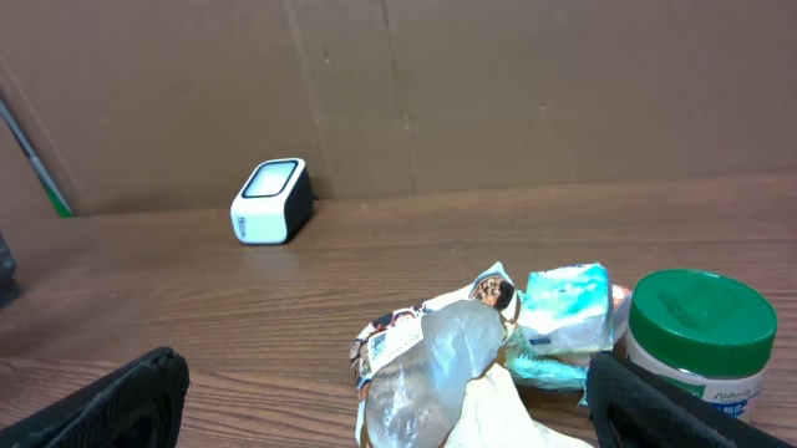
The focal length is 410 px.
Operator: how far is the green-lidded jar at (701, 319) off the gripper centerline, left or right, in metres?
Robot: right by 0.163 metres
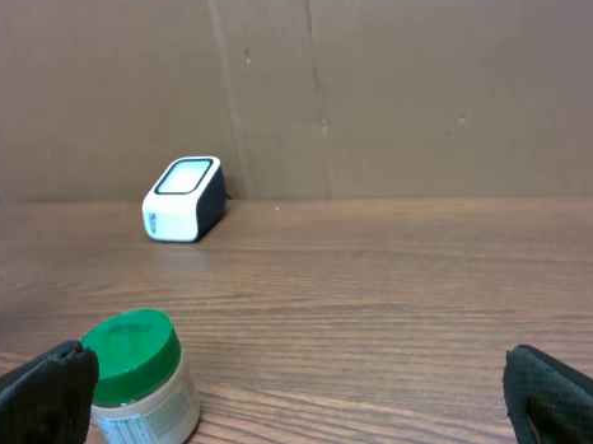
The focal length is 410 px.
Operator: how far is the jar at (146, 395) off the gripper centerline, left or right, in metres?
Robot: left by 0.102 metres
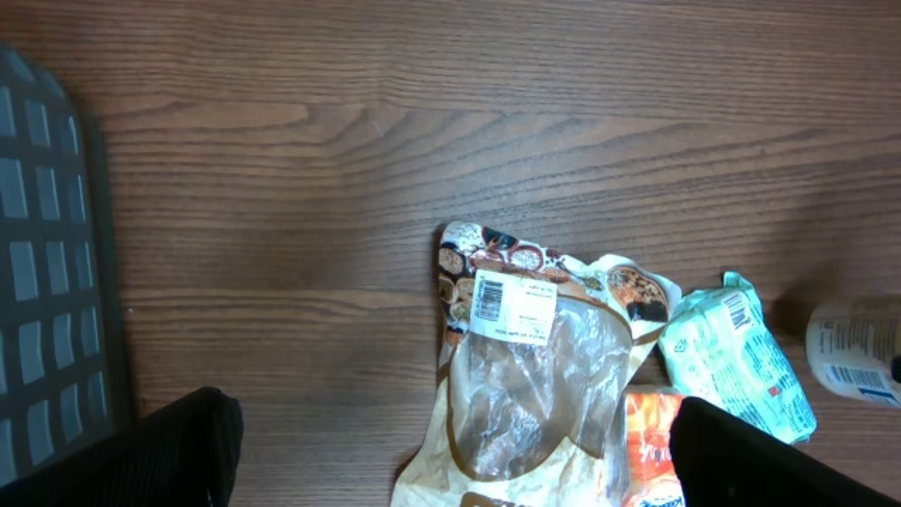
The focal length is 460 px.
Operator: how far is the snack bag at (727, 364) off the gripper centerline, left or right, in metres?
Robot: right by 0.189 metres
